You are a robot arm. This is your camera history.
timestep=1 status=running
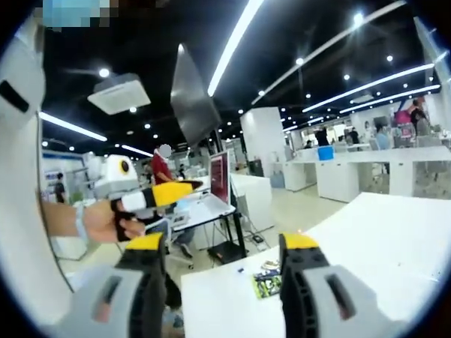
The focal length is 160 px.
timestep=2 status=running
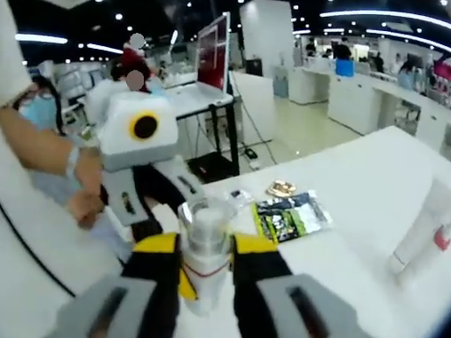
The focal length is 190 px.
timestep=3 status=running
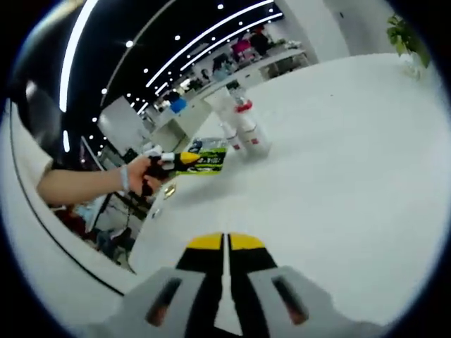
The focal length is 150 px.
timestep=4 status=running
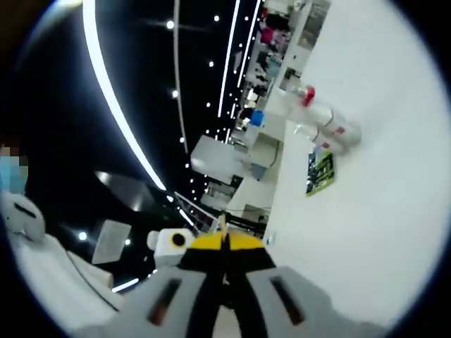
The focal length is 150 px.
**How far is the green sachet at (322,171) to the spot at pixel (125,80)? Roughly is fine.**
About 2.6 m

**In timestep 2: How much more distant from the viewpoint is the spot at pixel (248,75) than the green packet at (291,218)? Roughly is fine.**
About 1.8 m

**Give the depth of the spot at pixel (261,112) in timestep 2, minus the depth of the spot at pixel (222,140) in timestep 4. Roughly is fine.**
-3.4 m

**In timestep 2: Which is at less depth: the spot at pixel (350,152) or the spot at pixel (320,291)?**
The spot at pixel (320,291)

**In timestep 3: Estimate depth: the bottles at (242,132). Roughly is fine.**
About 0.3 m

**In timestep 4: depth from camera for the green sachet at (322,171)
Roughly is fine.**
About 0.3 m

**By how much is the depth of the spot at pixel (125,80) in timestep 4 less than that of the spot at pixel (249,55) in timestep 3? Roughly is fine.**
2.0 m

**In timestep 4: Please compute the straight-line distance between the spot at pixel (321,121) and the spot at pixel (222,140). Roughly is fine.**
About 5.2 m

